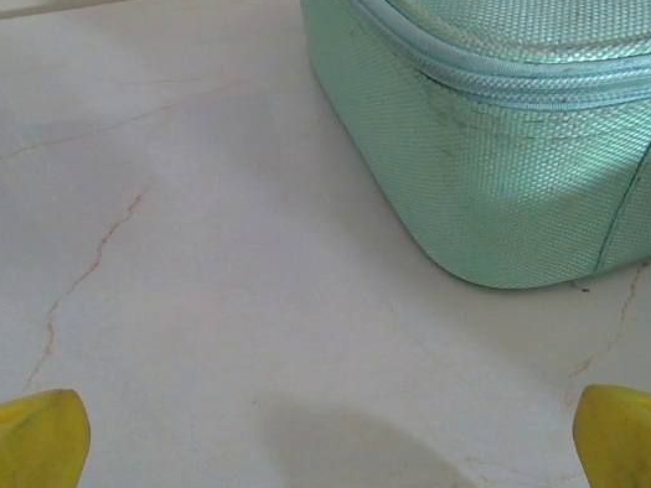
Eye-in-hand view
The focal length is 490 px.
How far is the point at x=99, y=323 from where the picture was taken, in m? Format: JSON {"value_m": 0.186}
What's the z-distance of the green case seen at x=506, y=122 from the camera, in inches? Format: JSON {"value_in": 4.7}
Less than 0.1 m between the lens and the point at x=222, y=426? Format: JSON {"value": false}
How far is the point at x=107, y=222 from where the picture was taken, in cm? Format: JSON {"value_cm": 22.0}
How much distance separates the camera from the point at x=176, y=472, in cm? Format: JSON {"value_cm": 14.9}
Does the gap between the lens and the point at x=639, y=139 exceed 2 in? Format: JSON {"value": true}
